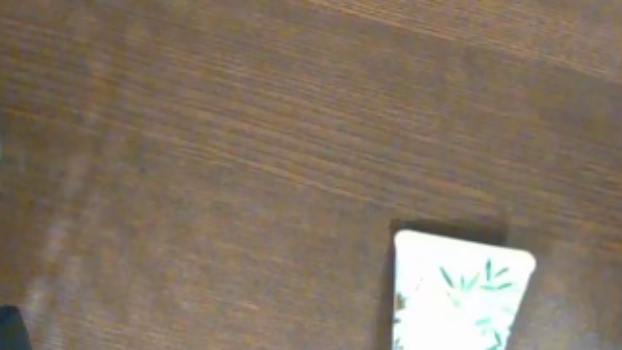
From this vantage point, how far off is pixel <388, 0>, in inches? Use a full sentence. Pixel <388, 0> appears at a camera distance of 14.0 in.
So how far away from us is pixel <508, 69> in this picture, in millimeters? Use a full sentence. The estimated depth of pixel <508, 69> from the camera is 356 mm.
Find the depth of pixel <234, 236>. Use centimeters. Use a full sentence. Pixel <234, 236> appears at a camera distance of 36.3 cm.
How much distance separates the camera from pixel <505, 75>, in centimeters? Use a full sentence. In this image, the depth of pixel <505, 75> is roughly 35.6 cm.
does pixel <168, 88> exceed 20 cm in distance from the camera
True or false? True
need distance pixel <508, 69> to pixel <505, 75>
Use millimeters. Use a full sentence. The estimated distance from pixel <505, 75> to pixel <508, 69> is 4 mm.
